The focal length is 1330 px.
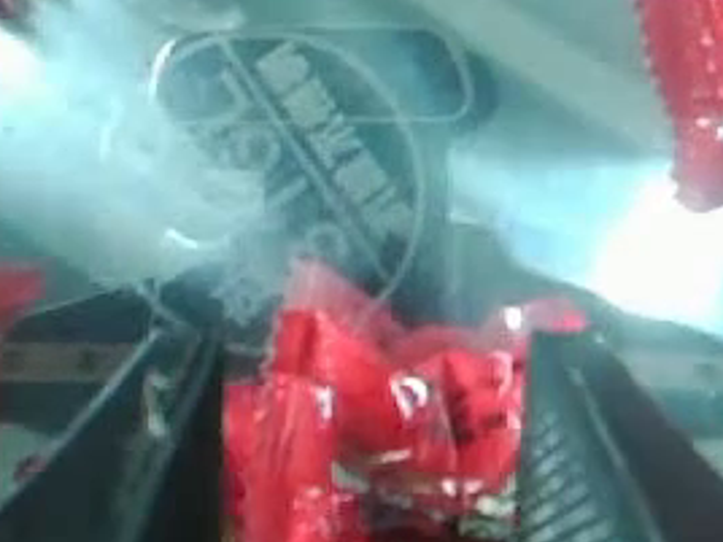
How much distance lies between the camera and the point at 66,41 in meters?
0.155

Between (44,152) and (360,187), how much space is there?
1.47 inches

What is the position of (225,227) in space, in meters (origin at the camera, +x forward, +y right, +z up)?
(0.158, -0.016, 0.005)

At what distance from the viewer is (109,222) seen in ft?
0.517

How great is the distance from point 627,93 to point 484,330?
0.108ft

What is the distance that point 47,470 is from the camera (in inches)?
3.64

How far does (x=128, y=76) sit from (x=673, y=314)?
2.77 inches

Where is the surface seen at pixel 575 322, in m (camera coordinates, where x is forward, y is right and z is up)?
(0.160, 0.025, -0.006)

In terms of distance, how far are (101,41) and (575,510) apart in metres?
0.084

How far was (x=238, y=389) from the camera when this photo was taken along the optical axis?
6.00 inches

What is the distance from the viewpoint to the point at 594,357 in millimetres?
113

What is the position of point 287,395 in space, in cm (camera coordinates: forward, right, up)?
(14.3, -0.8, -1.3)

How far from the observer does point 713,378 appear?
0.528 feet

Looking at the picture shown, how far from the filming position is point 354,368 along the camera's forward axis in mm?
141

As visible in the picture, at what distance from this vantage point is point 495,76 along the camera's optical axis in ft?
0.511

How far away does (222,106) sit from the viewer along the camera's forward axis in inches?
6.14

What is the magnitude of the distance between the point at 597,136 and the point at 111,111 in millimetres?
57
